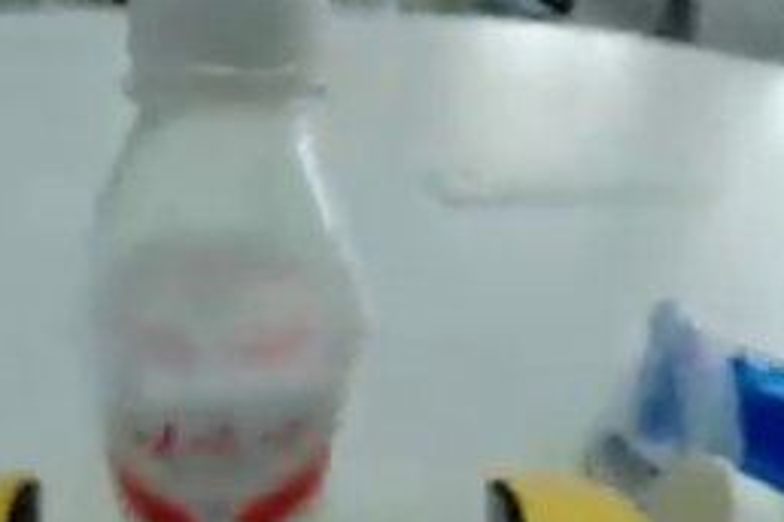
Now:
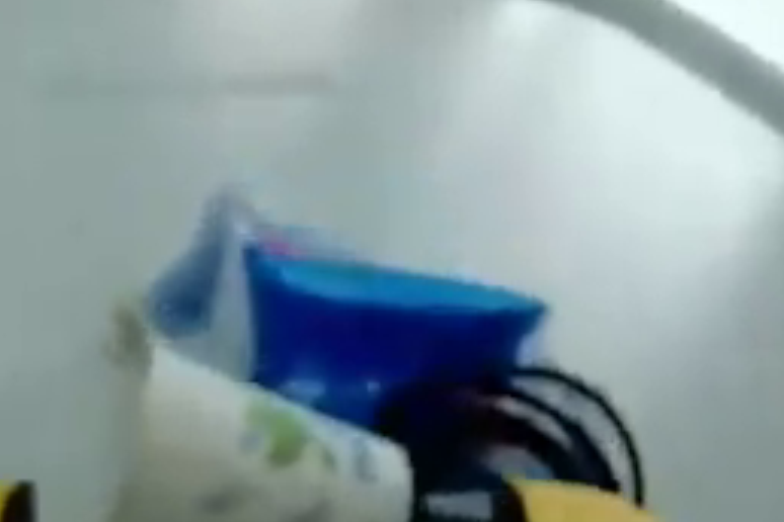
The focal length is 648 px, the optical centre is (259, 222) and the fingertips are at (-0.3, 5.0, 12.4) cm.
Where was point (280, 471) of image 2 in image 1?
out of view
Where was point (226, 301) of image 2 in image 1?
[701, 409]
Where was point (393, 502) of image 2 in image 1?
out of view
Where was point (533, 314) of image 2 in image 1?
out of view
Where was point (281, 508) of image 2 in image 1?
out of view
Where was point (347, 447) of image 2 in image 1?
out of view
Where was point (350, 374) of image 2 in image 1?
out of view
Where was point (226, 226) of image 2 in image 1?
[678, 335]
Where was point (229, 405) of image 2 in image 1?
[776, 507]
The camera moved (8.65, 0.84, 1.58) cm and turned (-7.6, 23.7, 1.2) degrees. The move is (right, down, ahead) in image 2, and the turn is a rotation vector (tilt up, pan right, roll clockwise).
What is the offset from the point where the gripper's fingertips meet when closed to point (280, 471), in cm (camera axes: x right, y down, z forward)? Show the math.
Match in image 1: out of view, so can't triangulate
Depth by eye ≈ 15.0 cm
Right of the camera ≈ 0.5 cm
Down from the camera ≈ 6.1 cm
From the fingertips = (right, down, depth) − fingertips = (0.5, 6.1, 15.0) − (-0.3, 5.0, 12.4) = (0.8, 1.1, 2.6) cm
If I closed now, would that point be between the fingertips? no
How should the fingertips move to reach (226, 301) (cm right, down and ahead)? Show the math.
Match in image 1: (701, 409)
Lens distortion: too large to triangulate
Depth by eye ≈ 22.5 cm
Right of the camera = (x − centre x) × depth ÷ focal length = (226 − 259) × 22.5 ÷ 648 = -1.1 cm
Down from the camera = (y − centre y) × depth ÷ focal length = (301 − 222) × 22.5 ÷ 648 = 2.7 cm
From the fingertips = (right, down, depth) − fingertips = (-1.1, 2.7, 22.5) − (-0.3, 5.0, 12.4) = (-0.8, -2.3, 10.1) cm
If I closed now, would that point be between the fingertips? no
